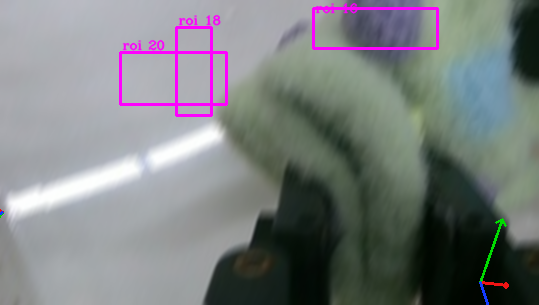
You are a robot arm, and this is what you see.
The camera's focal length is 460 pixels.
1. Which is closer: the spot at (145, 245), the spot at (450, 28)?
spot at (450, 28)
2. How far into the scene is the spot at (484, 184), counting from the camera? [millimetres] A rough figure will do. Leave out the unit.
92
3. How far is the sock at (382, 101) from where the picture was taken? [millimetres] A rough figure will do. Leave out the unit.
80
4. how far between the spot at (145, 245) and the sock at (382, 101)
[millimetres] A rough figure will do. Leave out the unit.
106
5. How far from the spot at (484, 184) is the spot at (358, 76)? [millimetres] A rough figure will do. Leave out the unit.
37
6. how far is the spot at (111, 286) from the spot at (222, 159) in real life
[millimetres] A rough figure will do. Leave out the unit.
56
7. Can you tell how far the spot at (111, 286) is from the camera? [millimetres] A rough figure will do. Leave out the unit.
152
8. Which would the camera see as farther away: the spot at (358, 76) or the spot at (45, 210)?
spot at (45, 210)
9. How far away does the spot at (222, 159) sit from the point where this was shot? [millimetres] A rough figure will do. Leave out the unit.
174
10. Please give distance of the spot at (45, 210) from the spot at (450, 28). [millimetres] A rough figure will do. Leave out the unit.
131
